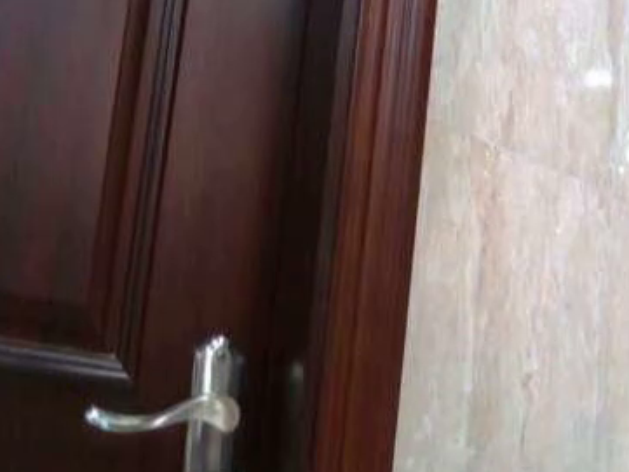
Prompt: Compute the depth of the spot at <584, 169> in camera coordinates. Tell me briefly.
Response: Roughly 55.6 cm from the viewpoint.

Prompt: The spot at <598, 309> or the spot at <33, 333>: which one is farther away from the camera? Tell me briefly.
Response: The spot at <598, 309>, I'd say.

Prompt: For this image, determine the depth of the spot at <527, 9>. Tell me briefly.
Response: 54.7 cm or so.

Prompt: Please tell me the depth of the spot at <391, 218> as seen from the camera. Tell me briefly.
Response: Its depth is about 45.1 cm.

